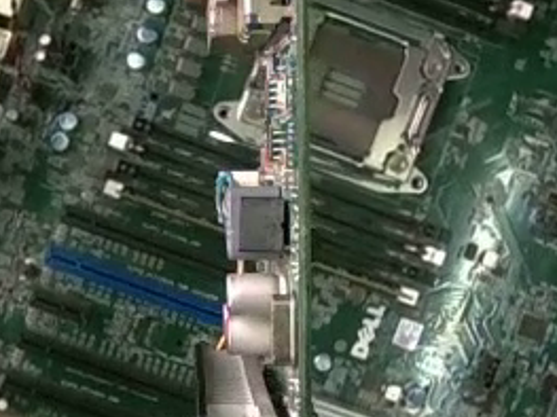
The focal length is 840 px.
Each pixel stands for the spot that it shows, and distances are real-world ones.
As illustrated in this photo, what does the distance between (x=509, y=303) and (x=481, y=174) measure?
0.201 feet

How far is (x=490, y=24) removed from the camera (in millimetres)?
390

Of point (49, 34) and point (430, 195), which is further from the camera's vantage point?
point (430, 195)

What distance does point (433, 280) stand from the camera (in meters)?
0.390

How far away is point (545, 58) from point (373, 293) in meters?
0.133

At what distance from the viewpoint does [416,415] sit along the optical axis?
0.394 meters

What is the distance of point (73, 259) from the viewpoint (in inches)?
14.51

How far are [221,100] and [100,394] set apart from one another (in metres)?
0.146

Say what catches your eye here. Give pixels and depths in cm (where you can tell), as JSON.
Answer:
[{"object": "green motherboard", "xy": [450, 229], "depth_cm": 39.3}, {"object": "gpu", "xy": [274, 339]}]

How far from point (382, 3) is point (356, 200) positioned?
0.295 ft

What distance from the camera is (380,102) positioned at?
38.5 centimetres

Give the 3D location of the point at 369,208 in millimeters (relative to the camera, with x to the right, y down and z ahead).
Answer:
(41, 0, 385)

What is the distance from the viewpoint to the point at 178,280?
37.9 cm

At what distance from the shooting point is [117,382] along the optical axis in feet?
1.239

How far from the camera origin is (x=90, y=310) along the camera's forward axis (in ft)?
1.229

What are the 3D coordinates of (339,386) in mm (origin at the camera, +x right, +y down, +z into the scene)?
(28, 82, 390)
